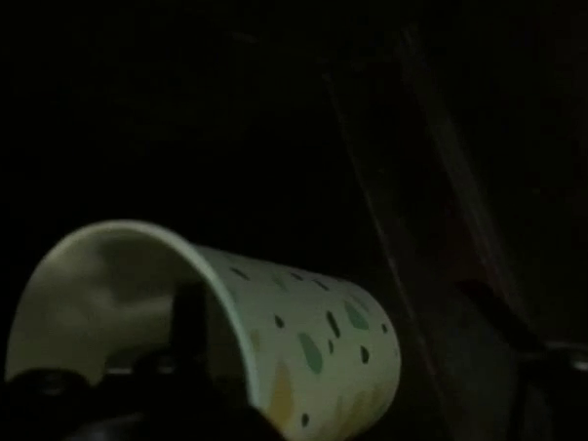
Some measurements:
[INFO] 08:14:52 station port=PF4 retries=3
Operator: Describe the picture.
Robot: In a very dark scene, a pale cup with a spotted pattern lies on its side near dark gripper parts at the bottom edge.
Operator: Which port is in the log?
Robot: PF4
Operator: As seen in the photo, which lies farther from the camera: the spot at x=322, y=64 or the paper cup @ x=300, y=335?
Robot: spot at x=322, y=64
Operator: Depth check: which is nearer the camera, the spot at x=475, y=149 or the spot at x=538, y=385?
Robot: spot at x=538, y=385
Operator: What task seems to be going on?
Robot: Possibly picking up a cup
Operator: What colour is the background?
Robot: The background is almost black.
